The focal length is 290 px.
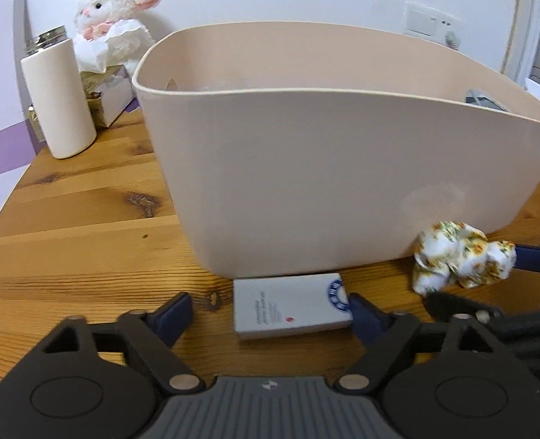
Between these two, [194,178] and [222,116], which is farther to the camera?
[194,178]

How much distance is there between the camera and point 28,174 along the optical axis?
260mm

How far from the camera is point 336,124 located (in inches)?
3.38

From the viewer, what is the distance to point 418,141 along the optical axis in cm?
9.4

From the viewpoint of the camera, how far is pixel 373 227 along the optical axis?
13.2 centimetres

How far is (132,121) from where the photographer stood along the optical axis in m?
0.331

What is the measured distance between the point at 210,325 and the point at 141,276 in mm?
58

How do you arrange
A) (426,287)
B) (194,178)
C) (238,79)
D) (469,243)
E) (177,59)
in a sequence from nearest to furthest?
(194,178) < (469,243) < (426,287) < (177,59) < (238,79)

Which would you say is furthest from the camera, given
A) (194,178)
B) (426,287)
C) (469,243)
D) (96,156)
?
(96,156)

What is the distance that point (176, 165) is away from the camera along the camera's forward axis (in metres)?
0.101

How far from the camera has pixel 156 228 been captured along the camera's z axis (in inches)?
7.85

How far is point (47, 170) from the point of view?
0.855 feet

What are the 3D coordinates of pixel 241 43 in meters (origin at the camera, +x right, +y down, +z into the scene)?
(-0.026, -0.160, 0.227)

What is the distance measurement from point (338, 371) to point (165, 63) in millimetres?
213

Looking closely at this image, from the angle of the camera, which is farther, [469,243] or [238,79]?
[238,79]

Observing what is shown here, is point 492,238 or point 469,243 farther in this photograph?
point 492,238

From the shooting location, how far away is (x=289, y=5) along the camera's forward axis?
43.7 centimetres

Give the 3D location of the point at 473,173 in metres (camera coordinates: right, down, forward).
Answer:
(0.099, -0.023, 0.114)

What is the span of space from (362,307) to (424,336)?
1.68 inches

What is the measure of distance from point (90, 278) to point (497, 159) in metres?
0.253

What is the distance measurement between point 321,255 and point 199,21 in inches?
19.99

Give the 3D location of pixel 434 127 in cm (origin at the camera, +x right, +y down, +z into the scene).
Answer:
(6.0, -3.4, 9.0)

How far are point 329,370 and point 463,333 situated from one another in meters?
0.077
